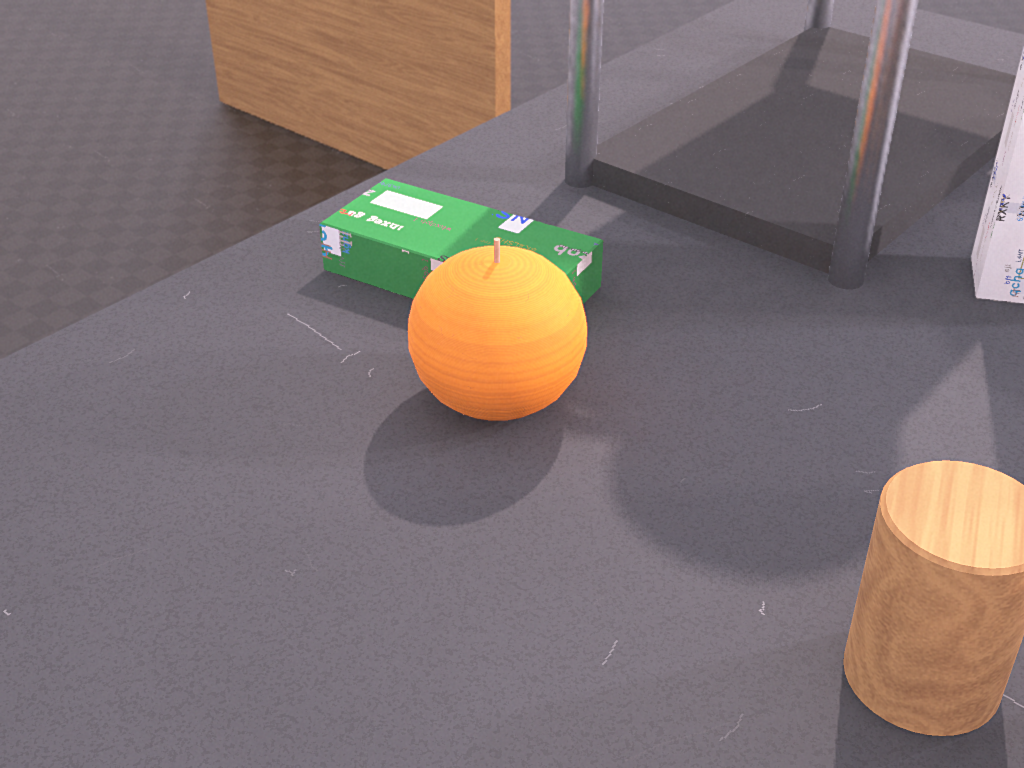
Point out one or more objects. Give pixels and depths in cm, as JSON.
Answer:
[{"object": "cylinder", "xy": [940, 598], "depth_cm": 36.7}]

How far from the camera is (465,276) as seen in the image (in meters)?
0.500

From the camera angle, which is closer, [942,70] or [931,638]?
[931,638]

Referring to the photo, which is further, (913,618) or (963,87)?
(963,87)

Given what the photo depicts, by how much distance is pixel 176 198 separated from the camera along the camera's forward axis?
2.325m

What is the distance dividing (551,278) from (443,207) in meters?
0.141

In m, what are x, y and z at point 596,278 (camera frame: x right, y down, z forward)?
(0.041, -0.051, 0.611)

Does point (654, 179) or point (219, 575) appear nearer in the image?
point (219, 575)

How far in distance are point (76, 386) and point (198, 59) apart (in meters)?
2.488

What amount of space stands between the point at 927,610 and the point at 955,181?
0.394 meters

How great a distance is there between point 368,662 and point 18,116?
2.485 meters

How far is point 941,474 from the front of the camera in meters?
0.391

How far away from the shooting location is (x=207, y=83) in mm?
2758

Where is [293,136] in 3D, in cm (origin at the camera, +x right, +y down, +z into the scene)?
(-44.1, -49.9, 254.1)

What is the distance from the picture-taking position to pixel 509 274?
0.499 metres

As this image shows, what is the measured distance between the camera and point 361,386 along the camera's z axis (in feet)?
1.813

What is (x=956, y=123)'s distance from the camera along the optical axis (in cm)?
73.7

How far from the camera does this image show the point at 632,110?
790mm
